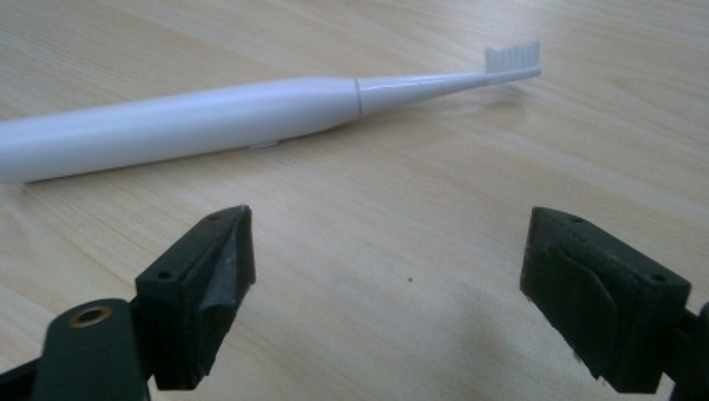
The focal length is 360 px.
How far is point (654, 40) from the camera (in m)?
0.197
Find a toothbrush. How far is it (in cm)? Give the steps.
Location: (144, 131)
Edge pixels: (265, 83), (274, 142)
Apparent span = sqrt((274 - 265)^2 + (142 - 83)^2) = 60 px
Real span ≈ 2.5 cm
Depth = focal length * real span / apparent span = 360 * 2.5 / 60 = 15.0 cm
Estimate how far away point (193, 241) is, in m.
0.075
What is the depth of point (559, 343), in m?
0.120
